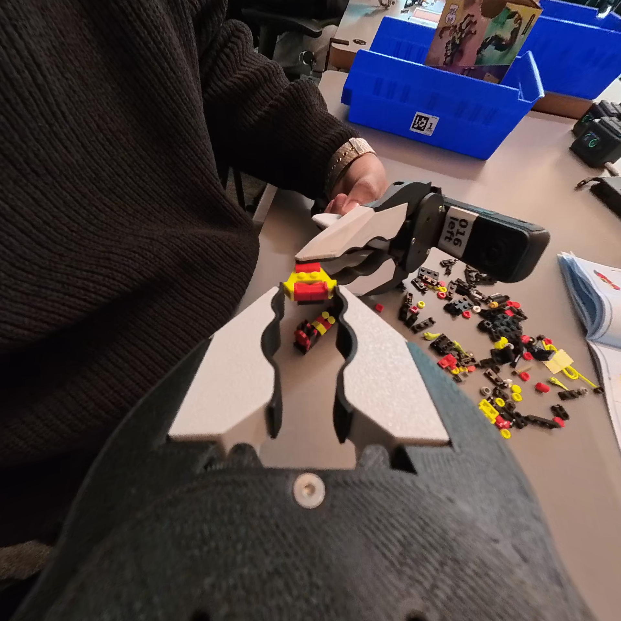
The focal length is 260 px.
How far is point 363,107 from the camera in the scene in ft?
1.510

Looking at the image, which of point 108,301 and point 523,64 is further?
point 523,64

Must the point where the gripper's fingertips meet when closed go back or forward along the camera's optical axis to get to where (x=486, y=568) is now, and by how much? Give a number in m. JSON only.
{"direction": "back", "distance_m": 0.112}

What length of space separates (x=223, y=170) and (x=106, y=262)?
0.274 m

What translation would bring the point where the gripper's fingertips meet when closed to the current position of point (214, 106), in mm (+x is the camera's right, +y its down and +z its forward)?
(-109, -216, 142)

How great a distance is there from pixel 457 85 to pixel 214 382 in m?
0.541

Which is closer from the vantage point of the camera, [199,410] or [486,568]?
[486,568]

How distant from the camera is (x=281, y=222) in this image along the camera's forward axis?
34.3 centimetres

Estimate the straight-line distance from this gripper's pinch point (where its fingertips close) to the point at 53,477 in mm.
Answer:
237

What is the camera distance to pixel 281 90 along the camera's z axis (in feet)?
0.943

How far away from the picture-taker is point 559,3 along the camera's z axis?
60.1 centimetres

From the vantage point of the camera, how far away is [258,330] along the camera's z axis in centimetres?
9.7

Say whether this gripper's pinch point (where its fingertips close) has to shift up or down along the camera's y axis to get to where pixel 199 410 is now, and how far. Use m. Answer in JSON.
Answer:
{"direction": "down", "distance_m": 0.041}

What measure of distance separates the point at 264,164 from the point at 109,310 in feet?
0.806

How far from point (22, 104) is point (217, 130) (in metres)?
0.215

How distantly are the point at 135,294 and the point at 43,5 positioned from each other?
0.514 ft

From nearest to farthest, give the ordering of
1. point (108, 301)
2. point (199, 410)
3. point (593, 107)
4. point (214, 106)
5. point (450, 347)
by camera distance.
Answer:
point (199, 410) < point (108, 301) < point (450, 347) < point (214, 106) < point (593, 107)

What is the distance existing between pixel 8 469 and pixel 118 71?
27.8 cm

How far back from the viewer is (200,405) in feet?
0.230

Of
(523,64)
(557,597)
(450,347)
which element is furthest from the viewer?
(523,64)

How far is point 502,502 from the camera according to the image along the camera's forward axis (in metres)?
0.052

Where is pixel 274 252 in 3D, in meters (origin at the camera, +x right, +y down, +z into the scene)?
(-0.043, -0.070, 0.316)

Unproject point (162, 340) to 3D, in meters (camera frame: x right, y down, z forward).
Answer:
(-0.114, 0.023, 0.200)

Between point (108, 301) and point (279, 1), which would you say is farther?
point (279, 1)

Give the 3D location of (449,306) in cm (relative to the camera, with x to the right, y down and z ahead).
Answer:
(15.8, -0.4, 29.7)

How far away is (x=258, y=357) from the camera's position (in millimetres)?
86

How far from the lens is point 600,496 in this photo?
21.7 cm
